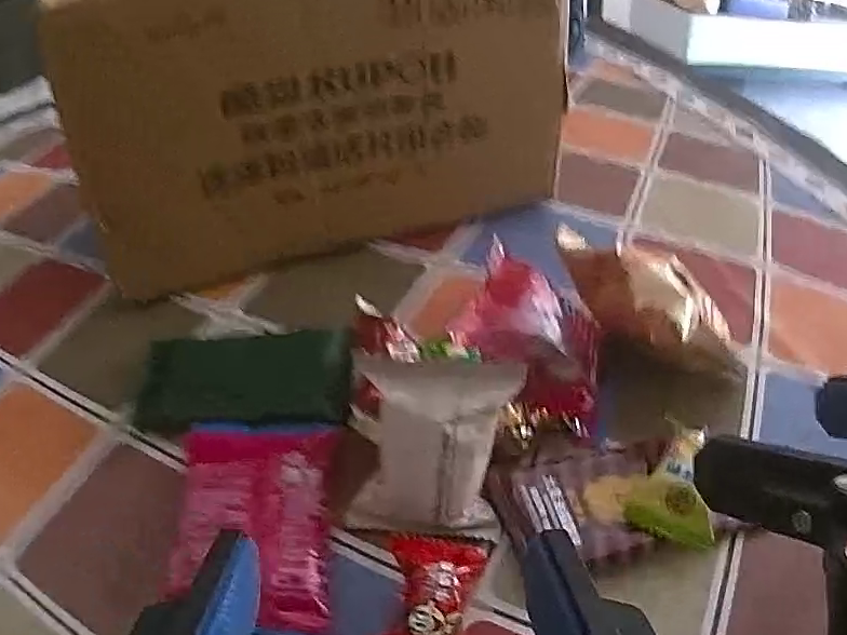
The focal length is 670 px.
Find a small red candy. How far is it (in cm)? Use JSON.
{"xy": [443, 569], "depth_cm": 18.4}
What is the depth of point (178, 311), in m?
0.30
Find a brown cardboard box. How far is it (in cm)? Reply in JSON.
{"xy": [311, 88], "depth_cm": 25.5}
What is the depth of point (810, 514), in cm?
10.6
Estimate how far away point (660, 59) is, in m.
0.53
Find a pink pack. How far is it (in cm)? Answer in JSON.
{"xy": [257, 482], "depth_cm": 21.1}
